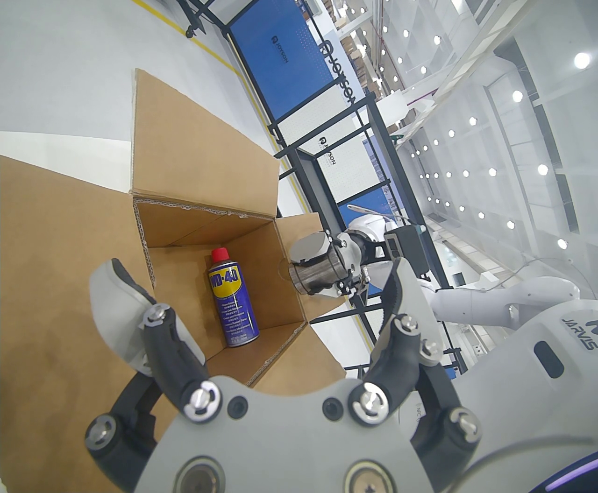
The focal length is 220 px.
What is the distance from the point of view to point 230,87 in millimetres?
2438

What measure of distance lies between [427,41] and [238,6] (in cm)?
357.7

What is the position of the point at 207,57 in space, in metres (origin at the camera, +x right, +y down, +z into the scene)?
(-0.816, -1.993, 2.203)

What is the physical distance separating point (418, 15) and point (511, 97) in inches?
87.35

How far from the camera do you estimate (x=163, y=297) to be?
35.8 centimetres

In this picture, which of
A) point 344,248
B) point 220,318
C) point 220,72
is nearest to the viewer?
point 344,248

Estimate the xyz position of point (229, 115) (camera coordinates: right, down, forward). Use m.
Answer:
(-0.577, -1.365, 2.222)

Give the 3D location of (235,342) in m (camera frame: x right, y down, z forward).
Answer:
(-0.097, 0.176, 0.424)

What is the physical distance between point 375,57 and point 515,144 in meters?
3.153

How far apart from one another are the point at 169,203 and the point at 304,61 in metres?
3.328

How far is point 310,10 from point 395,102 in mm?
2195

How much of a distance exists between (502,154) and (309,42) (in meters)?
4.036

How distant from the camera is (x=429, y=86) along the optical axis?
394.2 centimetres

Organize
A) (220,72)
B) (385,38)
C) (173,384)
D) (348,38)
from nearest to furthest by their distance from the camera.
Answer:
1. (173,384)
2. (220,72)
3. (348,38)
4. (385,38)

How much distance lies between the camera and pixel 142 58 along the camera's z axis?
1.420 meters

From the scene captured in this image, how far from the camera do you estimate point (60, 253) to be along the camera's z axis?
0.434ft

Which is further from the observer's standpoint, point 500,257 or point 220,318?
point 500,257

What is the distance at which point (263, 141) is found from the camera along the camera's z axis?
273.1cm

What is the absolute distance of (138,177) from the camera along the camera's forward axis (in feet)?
0.667

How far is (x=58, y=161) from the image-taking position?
29.4 centimetres

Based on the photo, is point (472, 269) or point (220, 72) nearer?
point (220, 72)

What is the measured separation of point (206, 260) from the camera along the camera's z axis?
46.7 centimetres
